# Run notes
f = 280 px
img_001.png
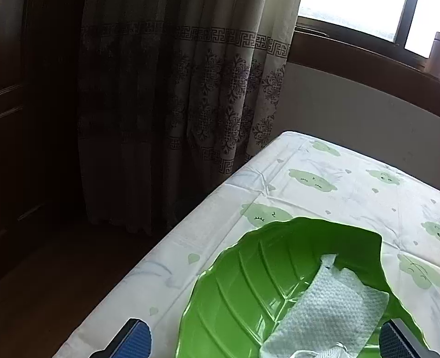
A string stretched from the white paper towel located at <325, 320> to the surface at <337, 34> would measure 92.9cm.
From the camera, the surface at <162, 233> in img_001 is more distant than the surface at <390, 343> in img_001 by 112.7cm.
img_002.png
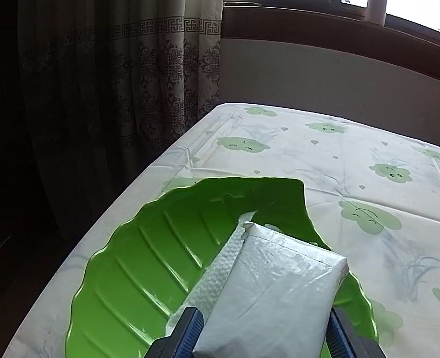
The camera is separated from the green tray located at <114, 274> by 17.1cm.
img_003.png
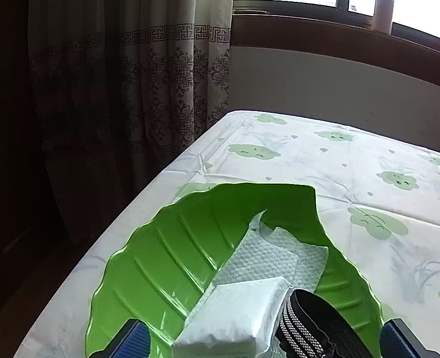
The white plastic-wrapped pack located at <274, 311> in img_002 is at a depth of 10.0cm.
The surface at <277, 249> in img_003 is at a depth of 21.2cm.
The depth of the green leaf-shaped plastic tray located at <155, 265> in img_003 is 19.8cm.
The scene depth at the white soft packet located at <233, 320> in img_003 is 12.5cm.
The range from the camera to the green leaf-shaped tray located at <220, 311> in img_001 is 17.9cm.
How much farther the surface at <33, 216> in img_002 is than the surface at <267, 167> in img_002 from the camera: 76.9cm.
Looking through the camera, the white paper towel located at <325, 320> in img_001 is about 17.9cm away.
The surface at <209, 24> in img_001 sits 75.7cm from the camera.
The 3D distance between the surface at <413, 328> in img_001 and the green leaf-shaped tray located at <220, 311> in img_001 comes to 15.1cm.
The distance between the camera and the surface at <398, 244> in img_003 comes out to 23.2cm.
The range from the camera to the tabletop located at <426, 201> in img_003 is 29.2cm.
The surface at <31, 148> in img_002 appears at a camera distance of 98.0cm.
